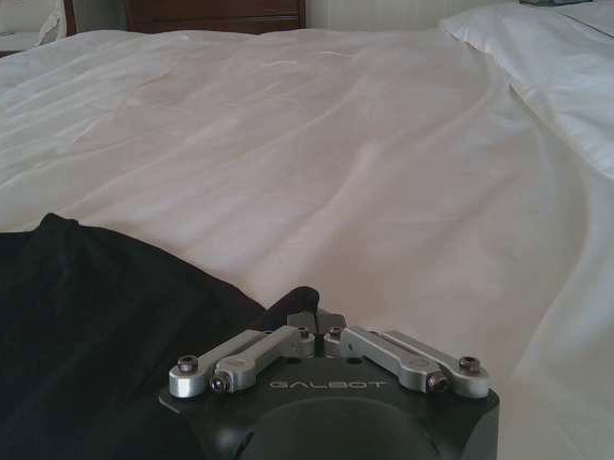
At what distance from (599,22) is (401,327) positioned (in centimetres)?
82.7

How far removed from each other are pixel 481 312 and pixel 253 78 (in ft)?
2.064

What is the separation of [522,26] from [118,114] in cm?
76.1

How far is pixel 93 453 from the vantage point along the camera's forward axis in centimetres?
20.8

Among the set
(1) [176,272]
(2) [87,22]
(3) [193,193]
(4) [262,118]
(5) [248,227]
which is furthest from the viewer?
(2) [87,22]

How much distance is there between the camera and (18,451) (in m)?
0.212

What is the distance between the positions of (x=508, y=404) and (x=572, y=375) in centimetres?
4.3

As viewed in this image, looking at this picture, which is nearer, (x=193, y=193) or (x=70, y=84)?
(x=193, y=193)

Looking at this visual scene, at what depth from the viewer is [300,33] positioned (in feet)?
3.892

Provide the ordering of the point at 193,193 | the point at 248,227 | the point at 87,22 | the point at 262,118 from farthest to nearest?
the point at 87,22 > the point at 262,118 > the point at 193,193 > the point at 248,227

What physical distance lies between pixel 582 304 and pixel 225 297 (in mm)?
237

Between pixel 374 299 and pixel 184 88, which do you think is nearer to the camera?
pixel 374 299

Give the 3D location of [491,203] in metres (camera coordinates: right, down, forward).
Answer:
(0.169, -0.024, 0.390)

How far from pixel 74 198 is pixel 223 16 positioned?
250.7cm

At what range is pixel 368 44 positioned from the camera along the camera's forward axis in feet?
3.309

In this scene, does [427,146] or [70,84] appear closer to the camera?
[427,146]

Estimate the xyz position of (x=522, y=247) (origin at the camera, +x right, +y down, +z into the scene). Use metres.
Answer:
(0.170, 0.014, 0.337)

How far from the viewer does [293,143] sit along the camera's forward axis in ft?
1.673

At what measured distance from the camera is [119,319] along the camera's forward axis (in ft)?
0.935

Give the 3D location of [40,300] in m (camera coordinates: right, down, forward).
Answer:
(-0.194, 0.051, 0.298)

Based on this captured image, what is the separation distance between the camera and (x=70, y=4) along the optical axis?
2343mm

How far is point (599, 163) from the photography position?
451mm

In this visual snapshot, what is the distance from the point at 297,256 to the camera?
0.343 metres
